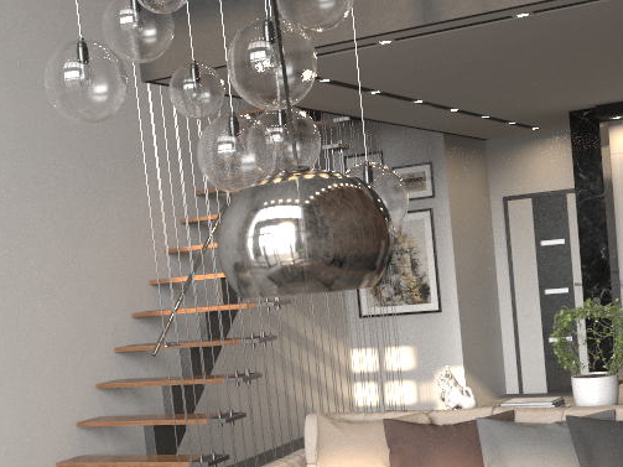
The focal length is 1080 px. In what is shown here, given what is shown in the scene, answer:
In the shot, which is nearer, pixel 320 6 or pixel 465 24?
pixel 320 6

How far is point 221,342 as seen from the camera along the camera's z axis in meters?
7.14

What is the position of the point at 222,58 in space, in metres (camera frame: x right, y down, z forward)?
(-0.47, -0.92, 5.96)

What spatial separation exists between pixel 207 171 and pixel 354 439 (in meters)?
2.00

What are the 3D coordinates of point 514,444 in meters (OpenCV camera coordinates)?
(0.85, 0.88, 4.45)

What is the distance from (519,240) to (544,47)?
16.4 feet

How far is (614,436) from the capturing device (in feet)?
14.0

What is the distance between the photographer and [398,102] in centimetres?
796

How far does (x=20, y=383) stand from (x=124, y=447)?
1098 mm

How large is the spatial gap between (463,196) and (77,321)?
15.2 feet

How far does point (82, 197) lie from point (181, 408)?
159 cm

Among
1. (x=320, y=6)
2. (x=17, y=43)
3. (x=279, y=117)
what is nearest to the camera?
(x=320, y=6)

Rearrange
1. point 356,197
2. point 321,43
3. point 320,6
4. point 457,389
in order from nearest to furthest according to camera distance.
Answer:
1. point 356,197
2. point 320,6
3. point 457,389
4. point 321,43

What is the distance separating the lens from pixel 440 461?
455cm

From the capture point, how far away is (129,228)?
7.88 metres

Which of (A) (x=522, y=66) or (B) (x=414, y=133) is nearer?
(A) (x=522, y=66)

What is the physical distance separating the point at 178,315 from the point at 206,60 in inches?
110

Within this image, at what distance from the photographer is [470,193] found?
10786 millimetres

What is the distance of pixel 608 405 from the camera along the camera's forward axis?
15.2 ft

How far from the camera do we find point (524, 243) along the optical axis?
11123mm

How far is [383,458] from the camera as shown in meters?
4.76

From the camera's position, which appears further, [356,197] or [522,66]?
[522,66]

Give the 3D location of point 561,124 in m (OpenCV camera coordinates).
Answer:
(2.40, -1.03, 10.51)
